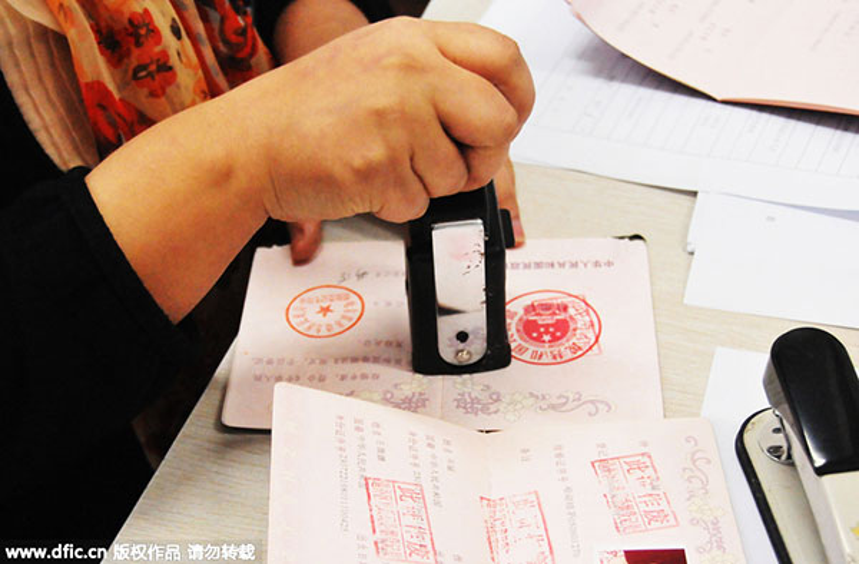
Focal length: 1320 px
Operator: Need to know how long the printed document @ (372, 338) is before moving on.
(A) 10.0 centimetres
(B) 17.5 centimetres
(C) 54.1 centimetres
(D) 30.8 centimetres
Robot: (B)
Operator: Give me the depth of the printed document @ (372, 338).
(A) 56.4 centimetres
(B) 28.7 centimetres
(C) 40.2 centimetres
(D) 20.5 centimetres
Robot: (A)
